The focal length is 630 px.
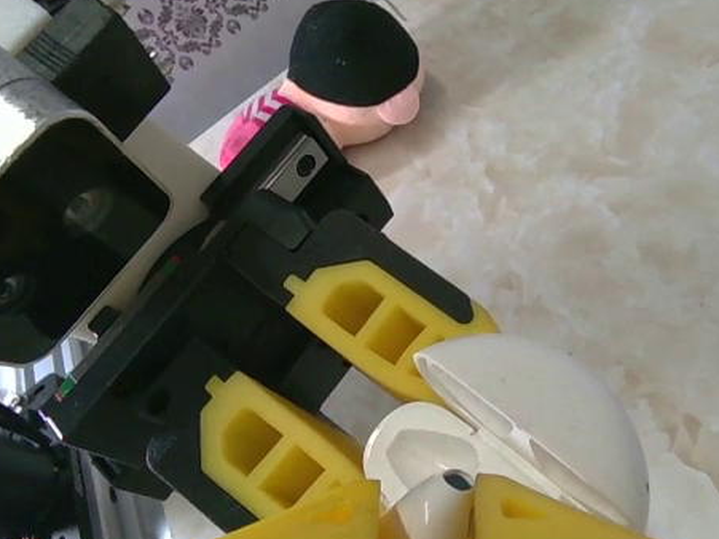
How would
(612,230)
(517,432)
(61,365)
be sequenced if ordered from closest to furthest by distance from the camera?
(517,432), (612,230), (61,365)

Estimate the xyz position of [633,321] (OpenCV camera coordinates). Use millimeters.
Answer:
(149, 28, 327)

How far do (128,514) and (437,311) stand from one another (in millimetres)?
370

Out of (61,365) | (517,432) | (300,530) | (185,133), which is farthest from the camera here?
(185,133)

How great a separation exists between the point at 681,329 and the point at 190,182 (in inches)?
10.50

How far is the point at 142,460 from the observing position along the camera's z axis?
5.66 inches

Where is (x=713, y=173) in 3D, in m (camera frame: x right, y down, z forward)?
(0.209, -0.057, 0.351)

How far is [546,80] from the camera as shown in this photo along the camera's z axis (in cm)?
45.6

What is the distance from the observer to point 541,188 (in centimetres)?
40.5

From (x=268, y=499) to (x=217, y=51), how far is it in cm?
60.2

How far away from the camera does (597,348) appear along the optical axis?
0.329 metres

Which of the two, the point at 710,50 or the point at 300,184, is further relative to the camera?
the point at 710,50

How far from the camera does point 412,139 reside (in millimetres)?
490

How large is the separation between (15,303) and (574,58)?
442 millimetres

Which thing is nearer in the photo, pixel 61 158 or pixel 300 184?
pixel 61 158

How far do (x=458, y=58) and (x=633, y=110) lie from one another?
0.167 metres

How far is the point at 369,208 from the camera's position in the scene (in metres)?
0.175

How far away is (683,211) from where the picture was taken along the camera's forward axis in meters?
0.348

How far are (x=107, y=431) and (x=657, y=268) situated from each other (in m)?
0.298

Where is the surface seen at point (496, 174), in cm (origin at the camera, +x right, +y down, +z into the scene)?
(9.6, -6.6, 43.0)

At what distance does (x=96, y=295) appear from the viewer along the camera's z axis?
11.9cm

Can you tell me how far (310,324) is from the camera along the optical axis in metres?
0.131

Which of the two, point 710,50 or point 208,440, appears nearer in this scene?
point 208,440
